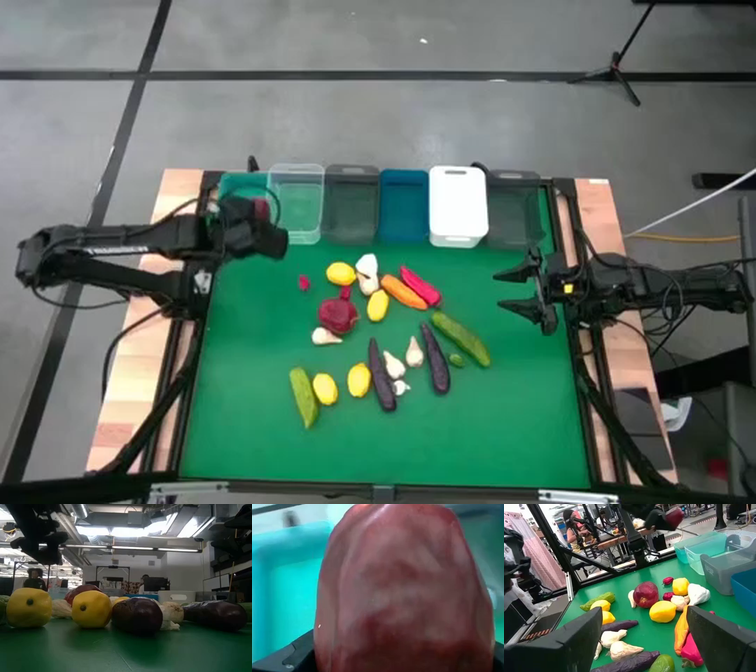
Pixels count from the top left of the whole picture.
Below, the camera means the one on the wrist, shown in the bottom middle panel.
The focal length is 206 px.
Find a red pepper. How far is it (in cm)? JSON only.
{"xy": [405, 598], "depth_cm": 6.0}
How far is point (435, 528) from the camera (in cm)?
6.5
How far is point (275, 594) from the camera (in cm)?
30.6
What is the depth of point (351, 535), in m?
0.07
